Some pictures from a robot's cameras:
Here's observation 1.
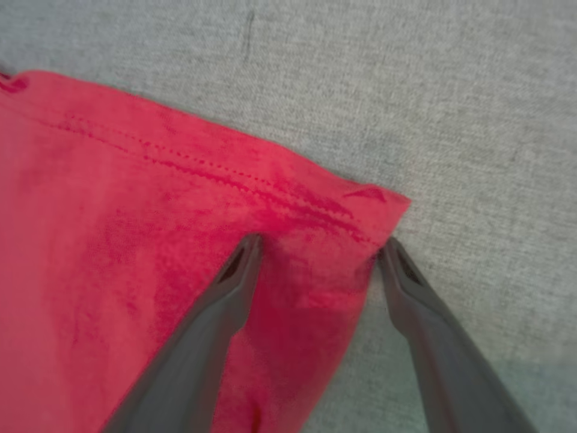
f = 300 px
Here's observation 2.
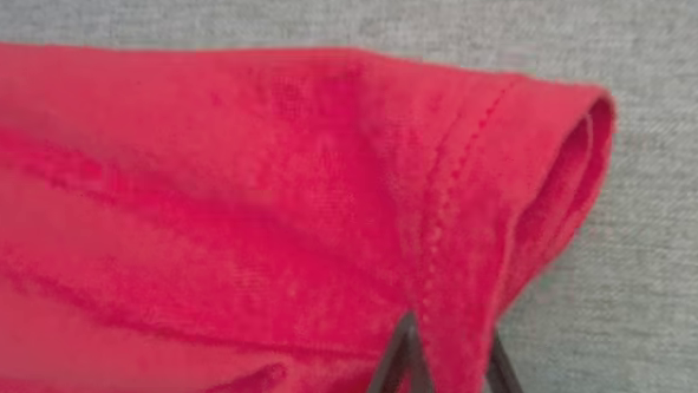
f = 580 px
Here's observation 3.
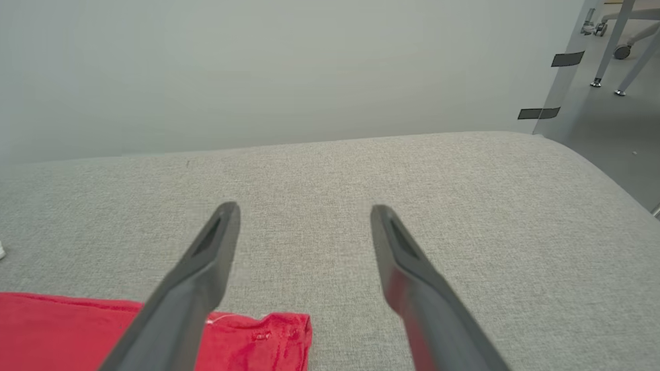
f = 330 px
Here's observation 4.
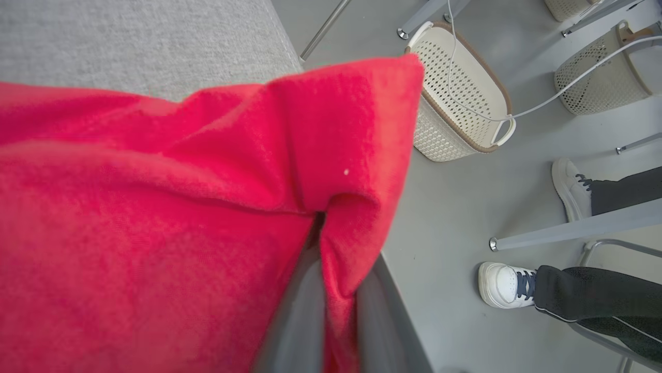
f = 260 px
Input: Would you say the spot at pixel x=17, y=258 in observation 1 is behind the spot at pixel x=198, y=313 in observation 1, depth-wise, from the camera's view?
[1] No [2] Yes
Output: 2
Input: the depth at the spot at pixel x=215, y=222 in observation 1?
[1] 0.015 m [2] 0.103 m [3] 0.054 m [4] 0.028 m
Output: 2
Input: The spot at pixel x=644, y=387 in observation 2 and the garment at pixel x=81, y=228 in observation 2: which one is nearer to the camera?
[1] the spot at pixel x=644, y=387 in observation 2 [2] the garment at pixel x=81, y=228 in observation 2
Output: 1
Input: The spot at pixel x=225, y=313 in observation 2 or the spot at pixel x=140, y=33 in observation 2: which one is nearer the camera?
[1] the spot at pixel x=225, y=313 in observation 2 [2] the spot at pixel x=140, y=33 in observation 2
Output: 1
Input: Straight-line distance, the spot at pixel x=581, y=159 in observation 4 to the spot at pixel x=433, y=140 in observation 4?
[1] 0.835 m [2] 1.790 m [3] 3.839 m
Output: 1
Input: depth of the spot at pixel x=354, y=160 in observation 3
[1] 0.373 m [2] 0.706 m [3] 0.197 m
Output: 1
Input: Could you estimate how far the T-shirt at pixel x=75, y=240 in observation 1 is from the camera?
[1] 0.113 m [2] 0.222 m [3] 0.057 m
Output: 1
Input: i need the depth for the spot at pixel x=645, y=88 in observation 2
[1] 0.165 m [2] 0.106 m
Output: 2
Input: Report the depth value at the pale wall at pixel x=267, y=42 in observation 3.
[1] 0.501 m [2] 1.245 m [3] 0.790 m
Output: 1
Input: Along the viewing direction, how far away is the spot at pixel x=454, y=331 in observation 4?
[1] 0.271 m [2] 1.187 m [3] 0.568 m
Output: 3
